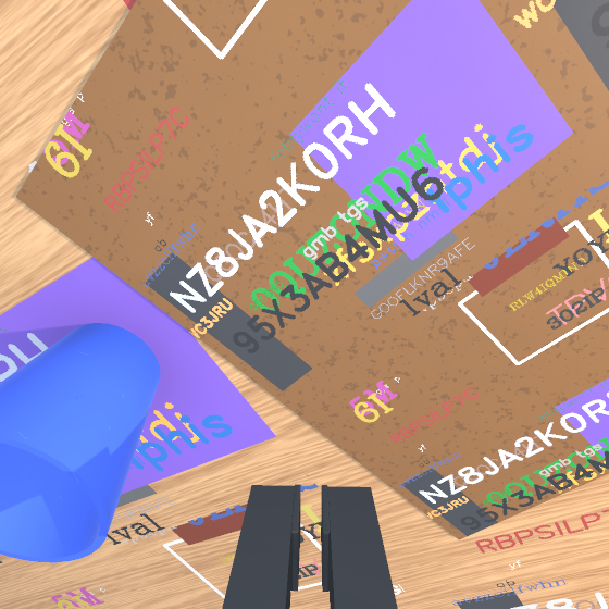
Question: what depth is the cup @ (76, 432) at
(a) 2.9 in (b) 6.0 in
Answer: (b)

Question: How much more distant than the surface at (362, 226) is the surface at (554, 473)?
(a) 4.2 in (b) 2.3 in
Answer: (b)

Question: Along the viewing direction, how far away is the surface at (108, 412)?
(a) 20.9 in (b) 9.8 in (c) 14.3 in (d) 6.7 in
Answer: (d)

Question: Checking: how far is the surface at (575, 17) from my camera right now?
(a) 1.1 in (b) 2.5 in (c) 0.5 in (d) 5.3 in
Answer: (d)

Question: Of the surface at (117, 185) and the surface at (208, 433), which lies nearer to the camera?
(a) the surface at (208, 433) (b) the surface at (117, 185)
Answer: (b)

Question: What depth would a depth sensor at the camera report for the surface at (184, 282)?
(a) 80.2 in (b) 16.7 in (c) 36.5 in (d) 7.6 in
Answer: (d)

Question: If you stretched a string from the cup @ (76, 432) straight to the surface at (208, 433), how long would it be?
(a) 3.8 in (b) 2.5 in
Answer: (a)

